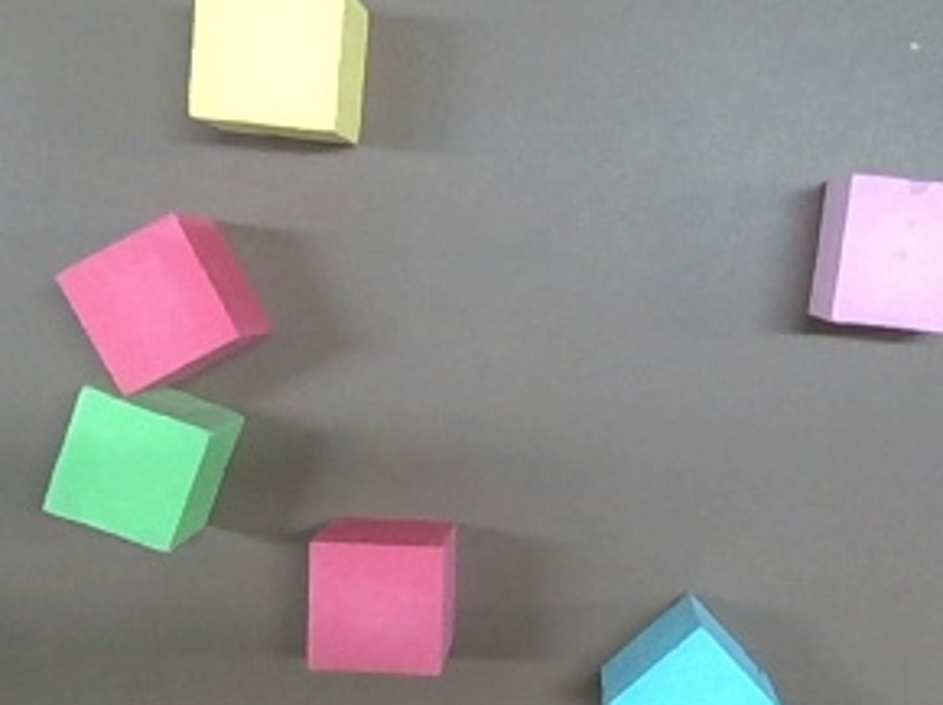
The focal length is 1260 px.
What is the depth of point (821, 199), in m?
0.579
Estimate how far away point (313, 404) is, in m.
0.604
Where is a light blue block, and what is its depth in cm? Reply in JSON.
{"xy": [687, 693], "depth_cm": 55.7}
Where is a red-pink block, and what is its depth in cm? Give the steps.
Location: (167, 303)
Edge pixels: (92, 340), (239, 263)
Size in pixels = sqrt((239 - 92)^2 + (340 - 263)^2) = 166 px
Real size: about 7.3 cm
Distance = focal length * real size / size in pixels = 1260 * 7.3 / 166 = 55.4 cm
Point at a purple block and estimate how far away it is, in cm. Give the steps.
Location: (905, 245)
Edge pixels: (893, 326), (909, 180)
Size in pixels = sqrt((909 - 893)^2 + (326 - 180)^2) = 147 px
Real size: about 6.0 cm
Distance = focal length * real size / size in pixels = 1260 * 6.0 / 147 = 51.4 cm
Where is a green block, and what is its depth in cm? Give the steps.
Location: (144, 459)
Edge pixels: (119, 534), (167, 392)
Size in pixels = sqrt((167 - 119)^2 + (534 - 392)^2) = 150 px
Real size: about 6.7 cm
Distance = focal length * real size / size in pixels = 1260 * 6.7 / 150 = 56.3 cm
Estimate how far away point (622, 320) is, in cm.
59.1
